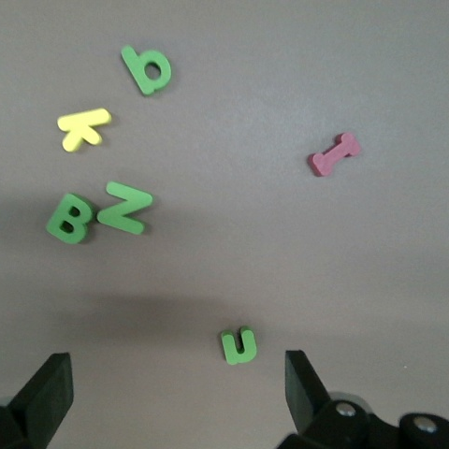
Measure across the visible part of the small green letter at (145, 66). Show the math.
Physical size ≈ 2.3 cm
Endpoints: (132, 74), (164, 56)
Size in the image = √((164 - 132)² + (74 - 56)²) = 37 px
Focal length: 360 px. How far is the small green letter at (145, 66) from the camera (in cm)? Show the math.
Depth = focal length · physical size / size in the image = 360 · 2.3 / 37 = 22.4 cm
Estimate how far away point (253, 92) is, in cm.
24.0
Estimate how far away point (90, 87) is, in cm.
23.6
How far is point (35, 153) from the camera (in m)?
0.241
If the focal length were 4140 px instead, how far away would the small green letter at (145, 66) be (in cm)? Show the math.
Depth = focal length · physical size / size in the image = 4140 · 2.3 / 37 = 257.4 cm
